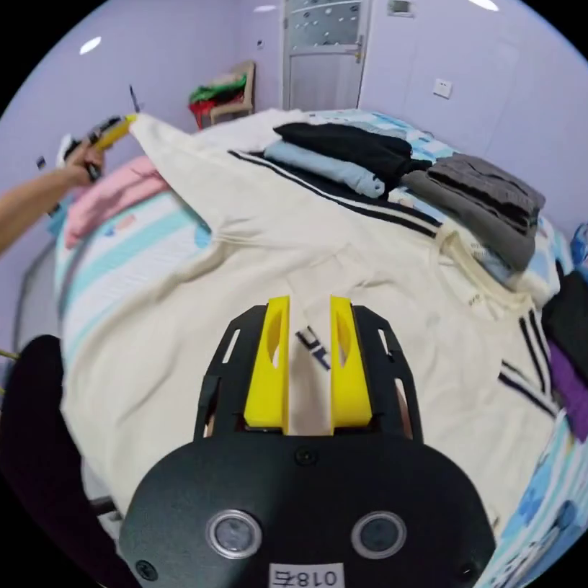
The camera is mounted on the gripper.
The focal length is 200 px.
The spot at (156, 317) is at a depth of 23.1cm.
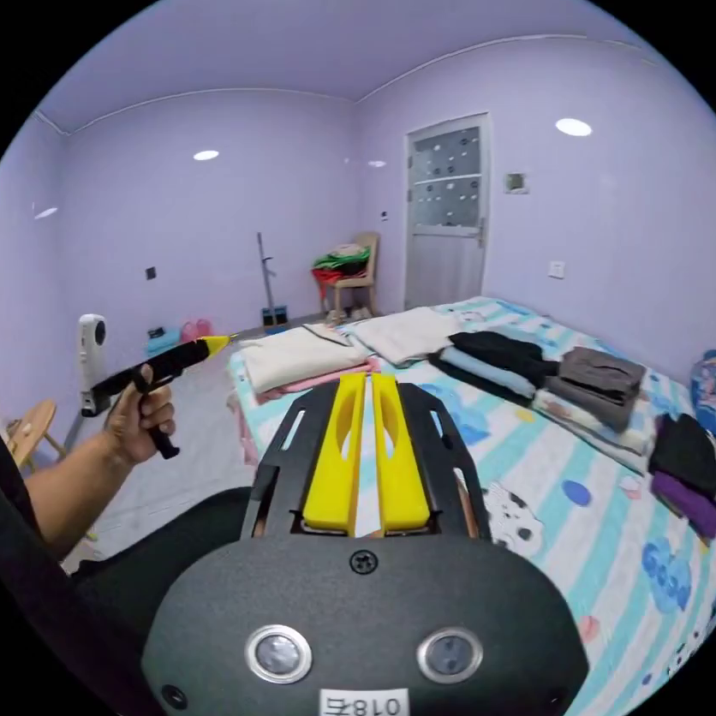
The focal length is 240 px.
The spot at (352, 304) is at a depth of 291.5cm.
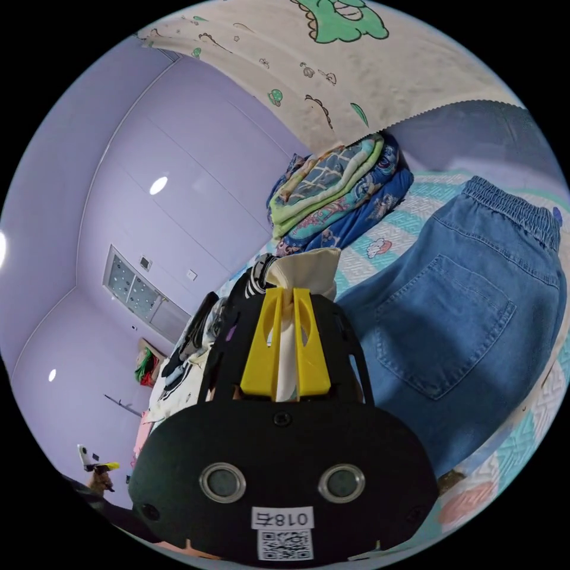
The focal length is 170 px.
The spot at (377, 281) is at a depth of 25.2cm.
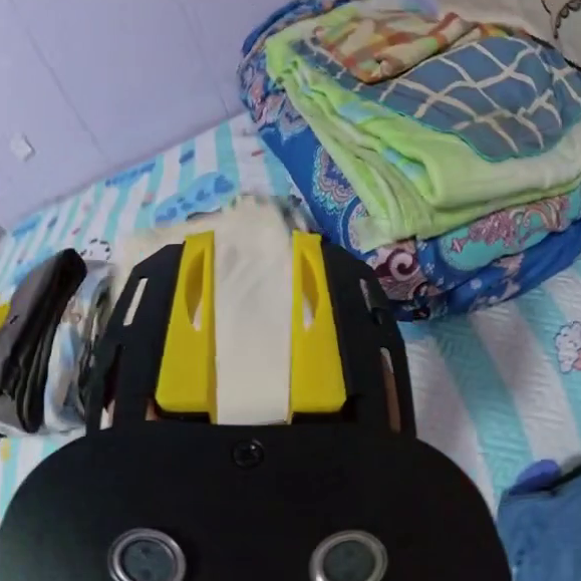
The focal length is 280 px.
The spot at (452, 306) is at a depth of 32.4cm.
